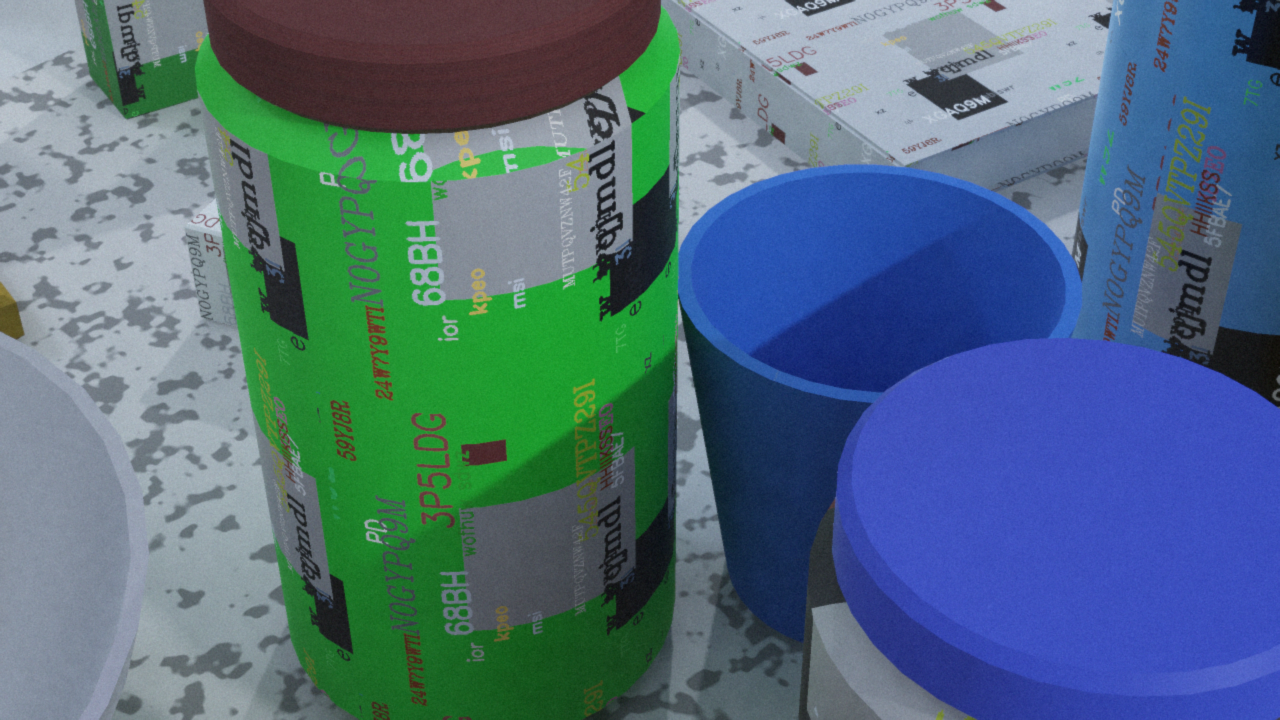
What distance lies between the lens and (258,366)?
1.079ft

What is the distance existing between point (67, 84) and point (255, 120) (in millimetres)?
298

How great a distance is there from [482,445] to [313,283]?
3.9cm

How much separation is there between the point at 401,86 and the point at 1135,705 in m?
0.132

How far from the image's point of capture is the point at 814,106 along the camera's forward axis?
20.44 inches

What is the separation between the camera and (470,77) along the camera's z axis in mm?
279

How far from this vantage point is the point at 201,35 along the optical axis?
0.549m

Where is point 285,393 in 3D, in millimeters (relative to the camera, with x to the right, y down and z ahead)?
(-59, 6, 324)

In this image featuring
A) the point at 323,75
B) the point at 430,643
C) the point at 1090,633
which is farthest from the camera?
the point at 430,643

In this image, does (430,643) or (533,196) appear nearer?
(533,196)

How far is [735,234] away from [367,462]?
0.325 feet

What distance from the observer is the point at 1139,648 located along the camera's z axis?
24.6 centimetres

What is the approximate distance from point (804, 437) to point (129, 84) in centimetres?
28.0

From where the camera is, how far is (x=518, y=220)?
293 mm

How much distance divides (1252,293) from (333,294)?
205 mm

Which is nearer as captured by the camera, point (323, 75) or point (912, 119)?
point (323, 75)

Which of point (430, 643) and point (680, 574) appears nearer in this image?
point (430, 643)

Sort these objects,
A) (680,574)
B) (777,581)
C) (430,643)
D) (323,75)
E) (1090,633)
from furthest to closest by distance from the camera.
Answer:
(680,574) → (777,581) → (430,643) → (323,75) → (1090,633)

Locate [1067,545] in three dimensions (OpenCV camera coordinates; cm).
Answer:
(5.8, 2.5, 26.1)

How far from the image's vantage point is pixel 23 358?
366 mm

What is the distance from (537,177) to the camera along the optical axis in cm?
28.9

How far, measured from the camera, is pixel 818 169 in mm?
392

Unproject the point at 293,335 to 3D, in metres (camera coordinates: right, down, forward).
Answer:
(-0.056, -0.004, 0.313)
